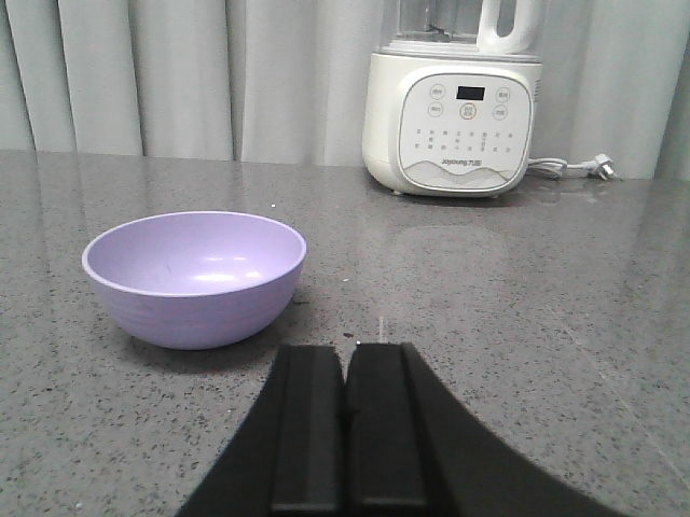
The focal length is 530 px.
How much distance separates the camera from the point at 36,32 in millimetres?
726

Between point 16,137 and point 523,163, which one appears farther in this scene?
point 16,137

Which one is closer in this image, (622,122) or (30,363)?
(30,363)

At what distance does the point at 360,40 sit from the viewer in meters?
0.737

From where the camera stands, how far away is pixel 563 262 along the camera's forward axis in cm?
49.7

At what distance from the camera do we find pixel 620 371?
0.338 metres

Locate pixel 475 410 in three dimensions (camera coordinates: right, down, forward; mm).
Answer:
(73, 93, 295)

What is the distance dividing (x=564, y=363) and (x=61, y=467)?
28.6 centimetres

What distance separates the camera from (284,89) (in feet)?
2.518

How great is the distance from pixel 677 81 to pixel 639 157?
0.122 meters

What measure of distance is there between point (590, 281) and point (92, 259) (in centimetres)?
38.8

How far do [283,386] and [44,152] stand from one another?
817 mm

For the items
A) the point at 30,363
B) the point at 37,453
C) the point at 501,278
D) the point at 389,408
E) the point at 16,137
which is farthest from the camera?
the point at 16,137

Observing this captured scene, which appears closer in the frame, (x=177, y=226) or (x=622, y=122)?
(x=177, y=226)

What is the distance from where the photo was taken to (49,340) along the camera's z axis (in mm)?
338

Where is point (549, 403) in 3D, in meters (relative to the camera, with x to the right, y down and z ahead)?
(0.117, 0.092, 0.305)

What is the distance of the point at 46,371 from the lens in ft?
1.012

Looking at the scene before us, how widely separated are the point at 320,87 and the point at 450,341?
523 mm

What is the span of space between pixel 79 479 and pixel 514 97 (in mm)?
538

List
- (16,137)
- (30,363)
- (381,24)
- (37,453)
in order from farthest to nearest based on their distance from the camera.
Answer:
1. (16,137)
2. (381,24)
3. (30,363)
4. (37,453)

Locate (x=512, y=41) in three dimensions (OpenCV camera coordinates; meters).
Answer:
(0.193, -0.227, 0.612)

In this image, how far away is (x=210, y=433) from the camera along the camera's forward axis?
0.268m

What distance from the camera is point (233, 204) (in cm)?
61.0
